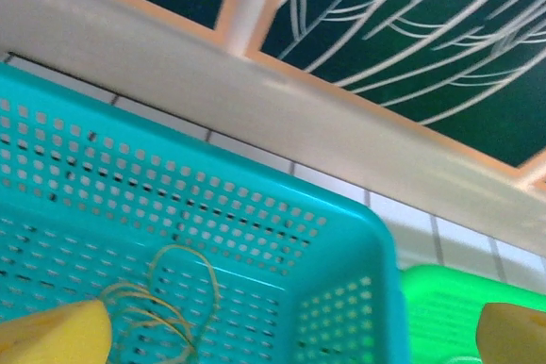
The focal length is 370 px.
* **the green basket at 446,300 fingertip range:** 9.8 inches.
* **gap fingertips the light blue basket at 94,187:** 9.0 inches.
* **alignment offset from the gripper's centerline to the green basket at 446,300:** Right by 5.0 inches, then down by 5.6 inches.
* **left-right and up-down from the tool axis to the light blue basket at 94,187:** Left by 5.6 inches, then down by 1.9 inches.
